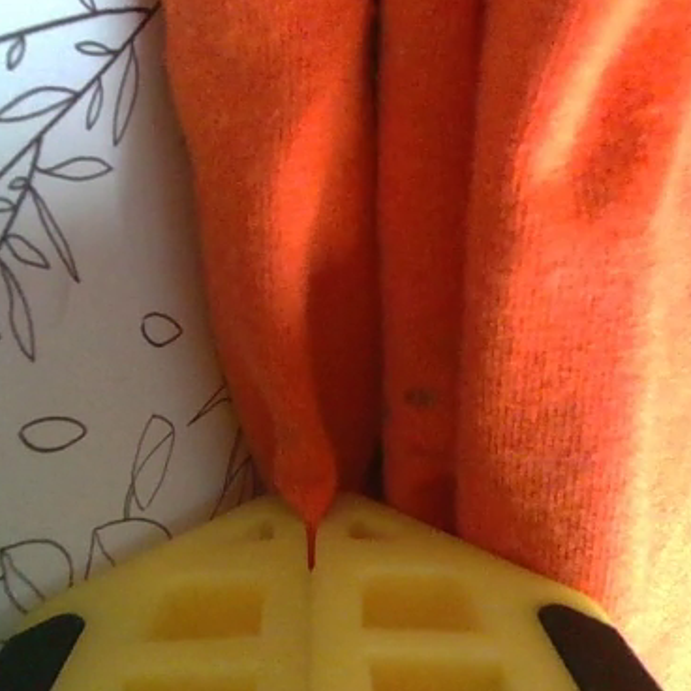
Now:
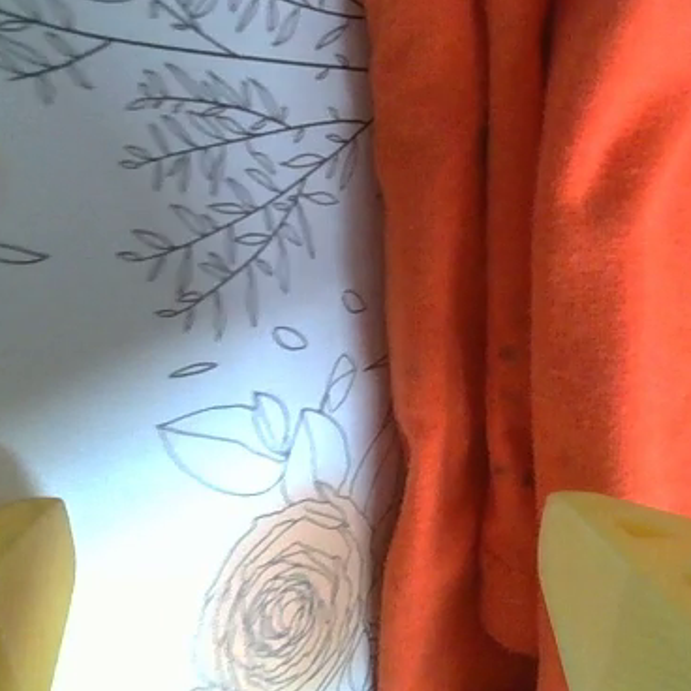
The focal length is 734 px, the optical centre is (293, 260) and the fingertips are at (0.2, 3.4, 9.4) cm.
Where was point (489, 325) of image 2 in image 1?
[387, 349]
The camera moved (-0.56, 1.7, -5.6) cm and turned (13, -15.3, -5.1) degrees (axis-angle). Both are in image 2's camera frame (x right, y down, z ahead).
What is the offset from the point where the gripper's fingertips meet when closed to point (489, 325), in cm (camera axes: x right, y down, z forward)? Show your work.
In image 1: (387, 349)
Lens distortion: small
With the camera's turn undone = (387, 349) rotated by (-13, 15.3, 5.1) degrees = (594, 560)
Shift in y = 560 - 325 = 235 px
Pixels from centre = 560 - 260 = 300 px
Depth = (focal length · move down - pixels from centre · move ahead) / shift = (734 · 1.7 - 300 · (-5.6)) / 235 = (1247.8 - (-1680)) / 235 = 2927.8 / 235 = 12.5 cm
Right of the camera = (x - centre x) · depth / focal length = (489 - 293) · 12.5 / 734 = 3.3 cm
Down from the camera = (y - centre y) · depth / focal length = (325 - 260) · 12.5 / 734 = 1.1 cm
From the fingertips = (right, down, depth) - fingertips = (3.3, 1.1, 12.5) - (0.2, 3.4, 9.4) = (3.1, -2.3, 3.1) cm
Would closing now pinch that exact spot? no
